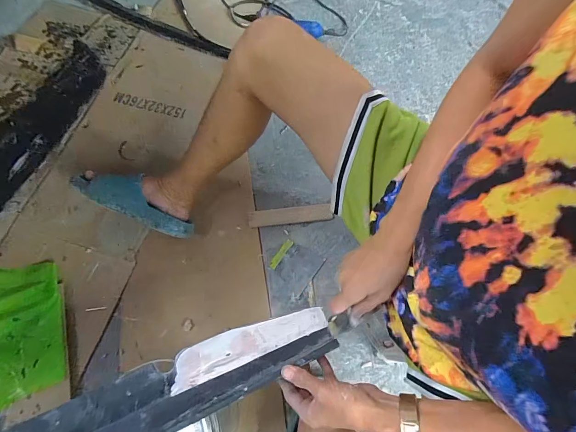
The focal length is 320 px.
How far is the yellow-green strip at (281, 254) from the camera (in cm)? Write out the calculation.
Edge pixels: (291, 240), (270, 268)
Real span ≈ 8.2 cm
Span in the image = sqrt((291 - 270)^2 + (268 - 240)^2) = 35 px
Depth = focal length * real span / span in the image = 320 * 8.2 / 35 = 75.0 cm
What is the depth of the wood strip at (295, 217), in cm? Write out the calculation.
Edge pixels: (249, 220), (331, 211)
Real span ≈ 19.8 cm
Span in the image = sqrt((331 - 249)^2 + (220 - 211)^2) = 82 px
Depth = focal length * real span / span in the image = 320 * 19.8 / 82 = 77.3 cm
